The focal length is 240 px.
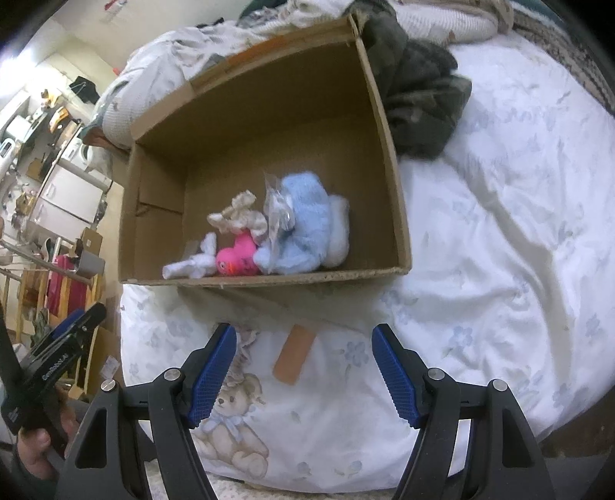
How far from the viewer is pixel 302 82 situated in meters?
0.171

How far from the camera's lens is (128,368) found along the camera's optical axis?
0.913ft

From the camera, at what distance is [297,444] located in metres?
0.175

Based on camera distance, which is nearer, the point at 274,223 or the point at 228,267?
the point at 274,223

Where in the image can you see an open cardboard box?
(269,127)

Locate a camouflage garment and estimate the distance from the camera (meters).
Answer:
[419,92], 0.172 meters

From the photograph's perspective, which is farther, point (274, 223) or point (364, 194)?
point (364, 194)

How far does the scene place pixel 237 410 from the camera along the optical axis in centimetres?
20.4

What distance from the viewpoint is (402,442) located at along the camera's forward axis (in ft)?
0.475

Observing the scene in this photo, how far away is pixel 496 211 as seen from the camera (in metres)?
0.171

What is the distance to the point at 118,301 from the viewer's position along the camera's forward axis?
1164 millimetres

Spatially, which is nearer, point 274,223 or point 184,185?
point 274,223

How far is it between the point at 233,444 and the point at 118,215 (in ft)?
7.086

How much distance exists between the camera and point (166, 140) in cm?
23.2

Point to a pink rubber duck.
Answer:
(236, 256)

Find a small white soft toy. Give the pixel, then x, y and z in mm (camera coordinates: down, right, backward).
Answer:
(194, 264), at (-3, -127, -250)

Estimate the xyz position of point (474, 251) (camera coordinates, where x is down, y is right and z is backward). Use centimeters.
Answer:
(-1.3, 14.7, -16.9)

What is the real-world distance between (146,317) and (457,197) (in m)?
0.435

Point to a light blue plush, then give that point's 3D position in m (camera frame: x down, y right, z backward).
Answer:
(306, 227), at (-0.030, 0.000, -0.182)

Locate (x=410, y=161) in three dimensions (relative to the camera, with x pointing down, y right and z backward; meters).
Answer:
(-0.116, 0.115, -0.223)

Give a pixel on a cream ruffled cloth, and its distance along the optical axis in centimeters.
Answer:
[238, 215], 20.3 centimeters

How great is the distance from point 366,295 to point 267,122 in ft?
0.711

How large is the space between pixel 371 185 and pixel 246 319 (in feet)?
0.597
